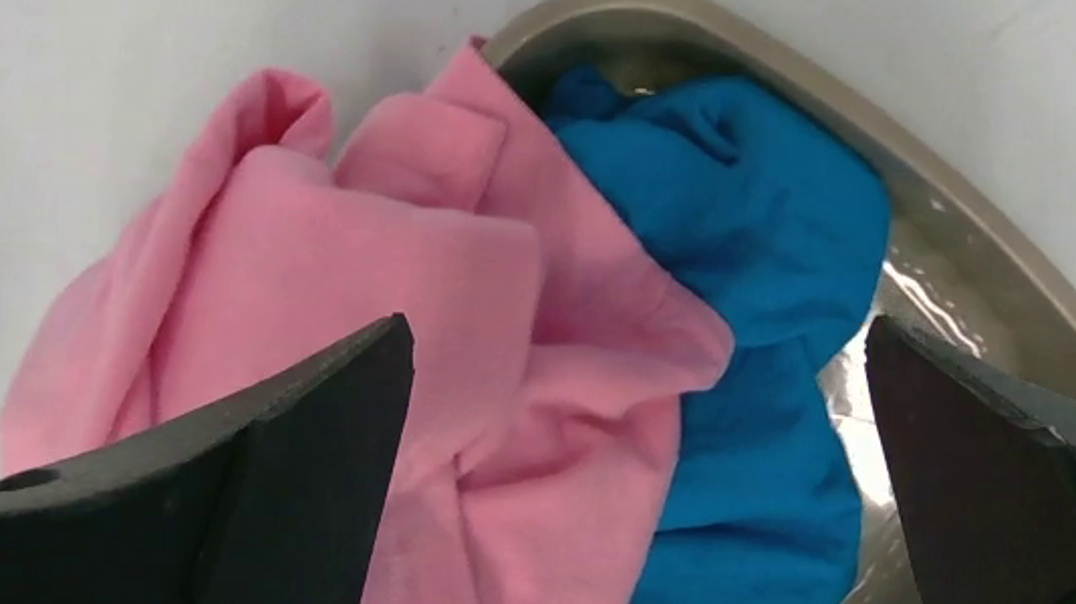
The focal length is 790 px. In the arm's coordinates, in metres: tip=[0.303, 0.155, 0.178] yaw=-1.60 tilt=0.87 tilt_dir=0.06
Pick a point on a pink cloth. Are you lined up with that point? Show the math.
Pink cloth: pixel (561, 347)
Where the gripper would land if lowered vertically: (678, 289)
Gap right in the picture ≈ -0.034 m
Gap up in the picture ≈ -0.016 m
Picture right, in the arm's axes = (cos(yaw), sin(yaw)) = (cos(-1.60), sin(-1.60)) = (-0.029, -1.000)
Picture up, in the arm's axes = (-sin(yaw), cos(yaw)) = (1.000, -0.029)
Move = gap right * picture right + gap up * picture up = -0.034 * (-0.029, -1.000) + (-0.016) * (1.000, -0.029) = (-0.015, 0.034) m
Target = tip + move = (0.303, 0.155) + (-0.015, 0.034) = (0.288, 0.189) m
Distance to move = sqrt((-0.015)^2 + 0.034^2) = 0.037 m
Lined up (within 0.02 m)? 0.037 >= 0.02, so no
